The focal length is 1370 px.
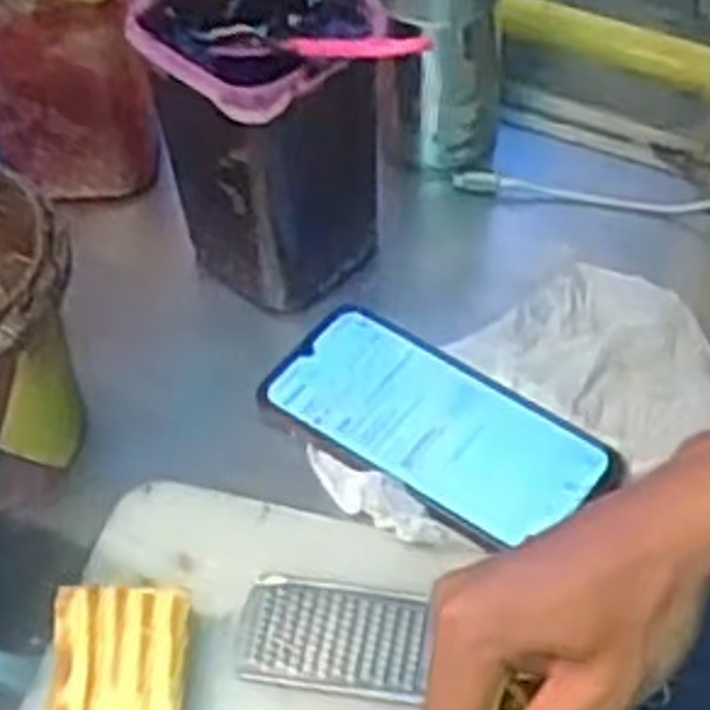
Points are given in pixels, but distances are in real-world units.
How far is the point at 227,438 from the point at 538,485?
0.497ft

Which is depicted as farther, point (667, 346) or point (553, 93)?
point (553, 93)

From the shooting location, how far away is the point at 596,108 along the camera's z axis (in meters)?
0.81

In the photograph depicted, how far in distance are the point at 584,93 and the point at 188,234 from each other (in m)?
0.25

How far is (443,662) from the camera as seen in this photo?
42.0 centimetres

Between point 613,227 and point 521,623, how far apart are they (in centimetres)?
38.8

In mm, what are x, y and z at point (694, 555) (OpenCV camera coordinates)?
(107, 63, 423)

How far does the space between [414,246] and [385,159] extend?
5.6cm

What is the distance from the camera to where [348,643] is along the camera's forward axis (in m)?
0.59

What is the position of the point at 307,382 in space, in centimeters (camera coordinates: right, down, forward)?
(-2.3, 1.4, 67.7)

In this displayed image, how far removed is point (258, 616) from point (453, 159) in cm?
30.4

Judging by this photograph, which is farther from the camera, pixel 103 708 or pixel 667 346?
pixel 667 346

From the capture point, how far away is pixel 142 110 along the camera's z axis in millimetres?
733

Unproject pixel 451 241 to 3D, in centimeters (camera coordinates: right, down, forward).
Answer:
(5.3, -6.2, 76.1)

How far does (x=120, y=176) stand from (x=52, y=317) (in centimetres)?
18.0

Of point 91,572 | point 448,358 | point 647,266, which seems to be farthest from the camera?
point 647,266

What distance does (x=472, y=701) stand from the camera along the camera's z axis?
1.383ft

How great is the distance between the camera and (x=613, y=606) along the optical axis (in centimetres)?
41.9

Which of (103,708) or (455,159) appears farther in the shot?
(455,159)

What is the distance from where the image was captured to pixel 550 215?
76.8 centimetres

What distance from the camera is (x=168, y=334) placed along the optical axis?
72.1cm

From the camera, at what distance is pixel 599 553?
0.43 metres

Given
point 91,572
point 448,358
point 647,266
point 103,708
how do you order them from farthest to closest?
point 647,266, point 448,358, point 91,572, point 103,708
